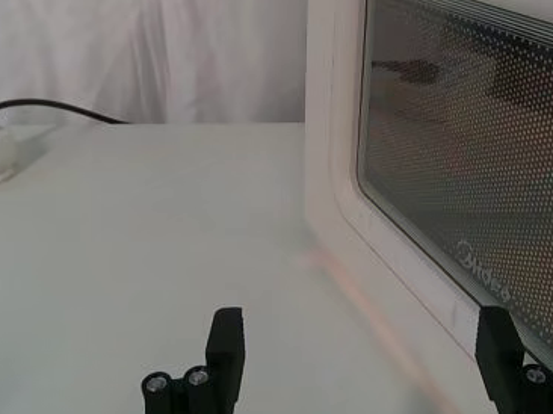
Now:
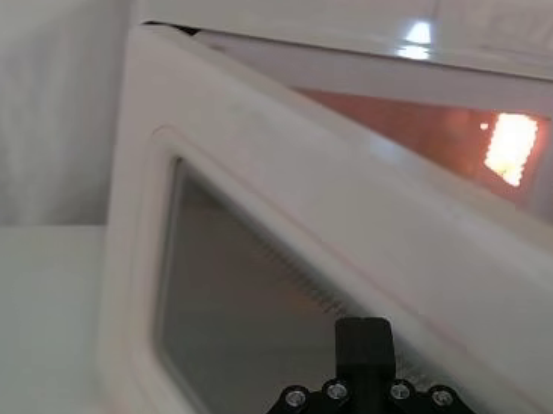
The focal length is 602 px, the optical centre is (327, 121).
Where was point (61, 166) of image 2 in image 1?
[262, 72]
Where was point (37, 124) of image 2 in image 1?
[238, 32]
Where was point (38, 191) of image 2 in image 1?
[244, 96]
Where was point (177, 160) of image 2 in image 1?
out of view
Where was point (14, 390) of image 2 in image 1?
[234, 238]
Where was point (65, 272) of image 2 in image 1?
[272, 155]
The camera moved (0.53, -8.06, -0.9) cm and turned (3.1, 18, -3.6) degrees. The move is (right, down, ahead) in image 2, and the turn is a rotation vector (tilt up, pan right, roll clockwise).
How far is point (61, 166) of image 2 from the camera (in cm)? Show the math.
Same point in image 1: (262, 72)
Lens distortion: small
Without the rotation = (262, 72) rotated by (-3.1, -18, 3.6) degrees = (60, 91)
Disparity in y = 91 − 166 = -75 px
Pixels from centre = 91 − 121 = -30 px
Depth = (focal length × move down − pixels from centre × move ahead) ÷ disparity = (602 × (-8.06) − (-30) × (-0.9)) ÷ (-75) = (-4852.12 − 27) ÷ (-75) = -4879.12 ÷ (-75) = 65.1 cm
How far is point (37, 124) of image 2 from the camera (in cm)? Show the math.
Same point in image 1: (238, 32)
Lens distortion: small
Without the rotation = (238, 32) rotated by (-3.1, -18, 3.6) degrees = (35, 46)
Disparity in y = 46 − 124 = -78 px
Pixels from centre = 46 − 121 = -75 px
Depth = (focal length × move down − pixels from centre × move ahead) ÷ disparity = (602 × (-8.06) − (-75) × (-0.9)) ÷ (-78) = (-4852.12 − 67.5) ÷ (-78) = -4919.62 ÷ (-78) = 63.1 cm
